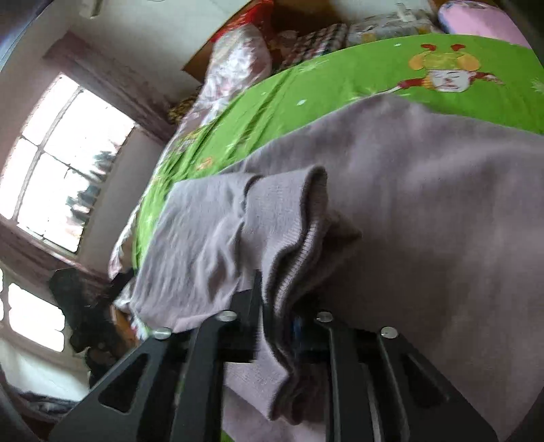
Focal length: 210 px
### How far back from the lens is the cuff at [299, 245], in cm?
Somewhere near 9.3 cm.

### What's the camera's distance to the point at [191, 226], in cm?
21.8 cm from the camera.

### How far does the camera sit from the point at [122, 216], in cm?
The camera is 167.1 cm from the point at [122, 216].

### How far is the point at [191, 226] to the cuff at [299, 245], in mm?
Close to 161 mm.

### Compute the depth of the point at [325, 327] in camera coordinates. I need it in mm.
Close to 73 mm.

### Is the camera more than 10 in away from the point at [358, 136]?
no

